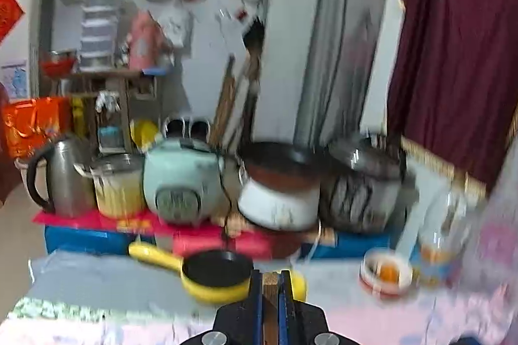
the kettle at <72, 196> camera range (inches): 29.2
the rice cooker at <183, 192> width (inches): 7.9
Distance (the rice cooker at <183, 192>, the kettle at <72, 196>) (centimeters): 34.7
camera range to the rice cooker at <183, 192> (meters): 0.733
